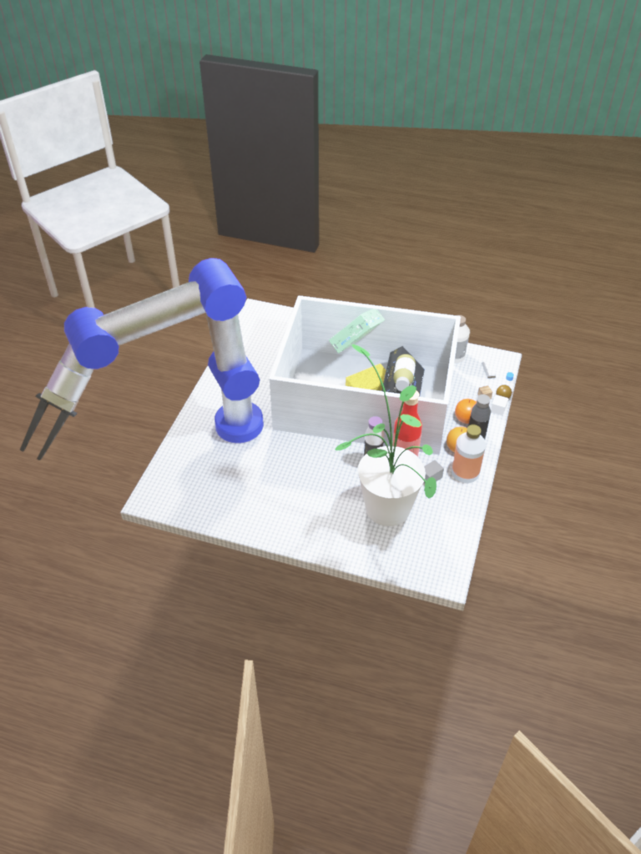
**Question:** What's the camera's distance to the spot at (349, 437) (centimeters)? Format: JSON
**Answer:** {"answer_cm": 197}

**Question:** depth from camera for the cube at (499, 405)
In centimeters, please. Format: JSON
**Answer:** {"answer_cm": 201}

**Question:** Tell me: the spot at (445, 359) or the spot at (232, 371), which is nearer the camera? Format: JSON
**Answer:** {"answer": "spot at (232, 371)"}

